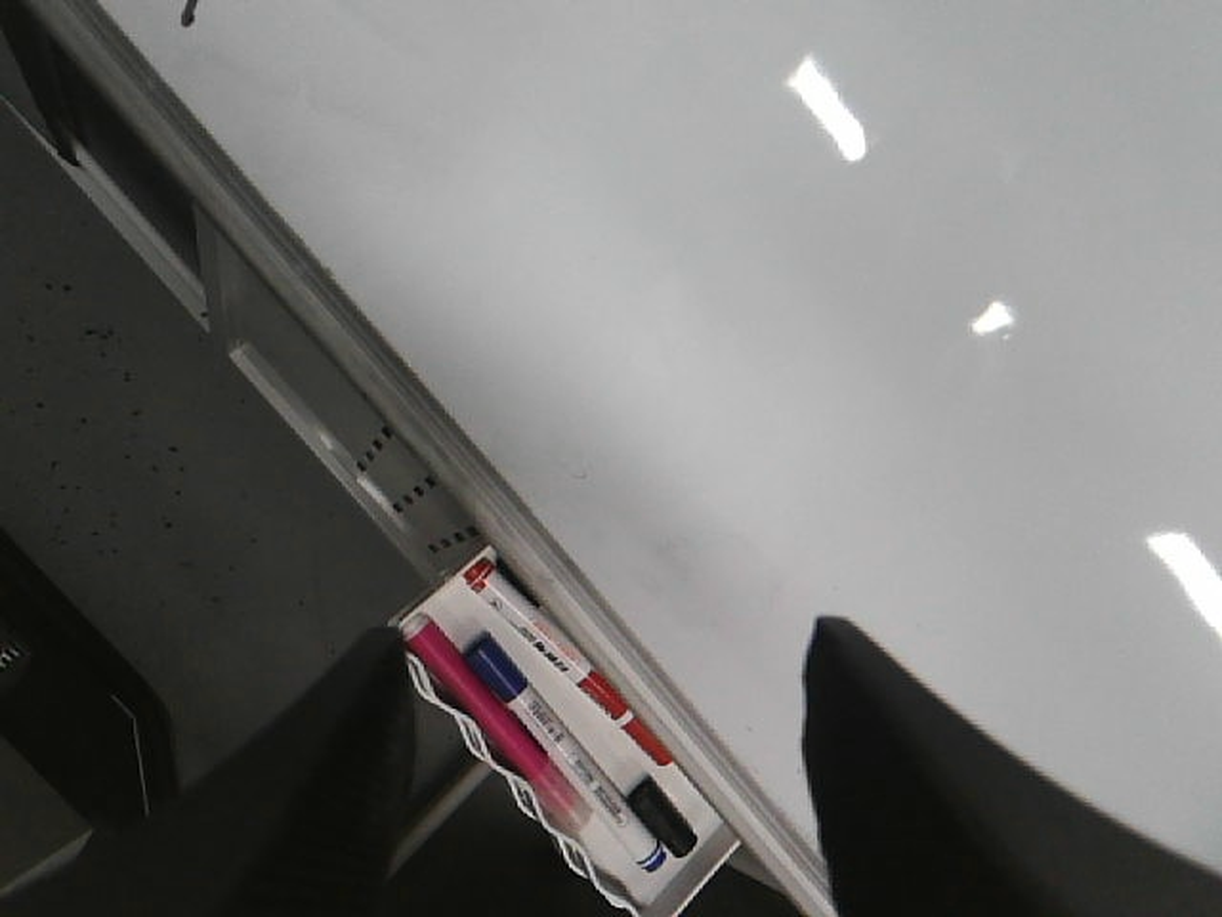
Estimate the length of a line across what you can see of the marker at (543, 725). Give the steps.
Actual size ≈ 14.6 cm
Edges: (475, 645), (662, 864)
Size in the image = √((662 − 475)² + (864 − 645)²) = 288 px
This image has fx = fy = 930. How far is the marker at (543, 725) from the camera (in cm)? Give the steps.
Distance = focal length × actual size / size in the image = 930 × 14.6 / 288 = 47.1 cm
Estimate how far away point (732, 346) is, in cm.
27.9
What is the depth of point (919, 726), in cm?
8.7
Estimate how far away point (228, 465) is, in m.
1.083
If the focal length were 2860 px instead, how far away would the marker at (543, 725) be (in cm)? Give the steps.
Distance = focal length × actual size / size in the image = 2860 × 14.6 / 288 = 145.0 cm
